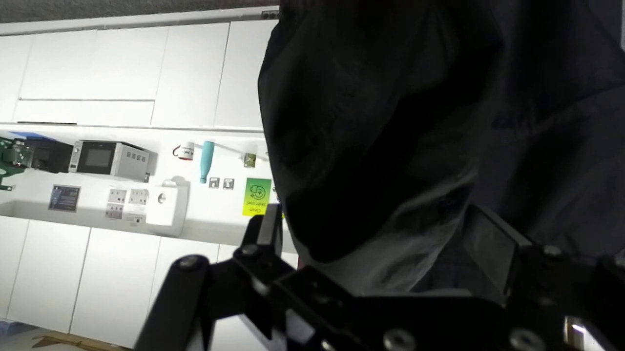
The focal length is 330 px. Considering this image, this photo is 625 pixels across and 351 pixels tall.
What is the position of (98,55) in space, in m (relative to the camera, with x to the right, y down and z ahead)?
(-1.503, -0.861, 2.410)

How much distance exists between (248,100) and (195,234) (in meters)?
1.183

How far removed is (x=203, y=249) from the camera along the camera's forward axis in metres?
2.262

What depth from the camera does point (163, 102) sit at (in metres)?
2.186

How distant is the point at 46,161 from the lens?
2712 millimetres

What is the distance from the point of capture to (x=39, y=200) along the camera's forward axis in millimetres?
3065

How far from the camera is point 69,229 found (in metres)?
2.561

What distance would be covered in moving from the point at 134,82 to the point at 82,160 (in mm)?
773

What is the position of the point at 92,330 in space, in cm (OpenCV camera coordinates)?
(-152.0, 110.4, 236.6)

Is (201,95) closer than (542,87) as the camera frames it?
No

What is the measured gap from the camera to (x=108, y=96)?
2315 millimetres

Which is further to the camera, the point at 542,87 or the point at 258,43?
the point at 258,43

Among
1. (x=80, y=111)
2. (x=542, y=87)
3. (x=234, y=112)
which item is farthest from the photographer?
(x=80, y=111)

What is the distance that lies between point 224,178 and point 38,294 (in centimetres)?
164.5

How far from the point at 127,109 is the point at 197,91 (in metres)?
0.541

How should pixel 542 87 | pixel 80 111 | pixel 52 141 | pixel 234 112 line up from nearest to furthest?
pixel 542 87, pixel 234 112, pixel 80 111, pixel 52 141

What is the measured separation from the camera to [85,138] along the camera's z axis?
2.526 m

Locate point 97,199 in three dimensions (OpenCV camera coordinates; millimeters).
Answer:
(-1822, 210, 2908)

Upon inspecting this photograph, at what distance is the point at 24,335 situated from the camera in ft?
8.439

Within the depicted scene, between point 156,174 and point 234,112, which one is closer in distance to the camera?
point 234,112

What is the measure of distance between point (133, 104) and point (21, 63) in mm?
1181

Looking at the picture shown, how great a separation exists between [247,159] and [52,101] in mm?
1481

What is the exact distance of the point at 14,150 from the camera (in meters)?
2.857
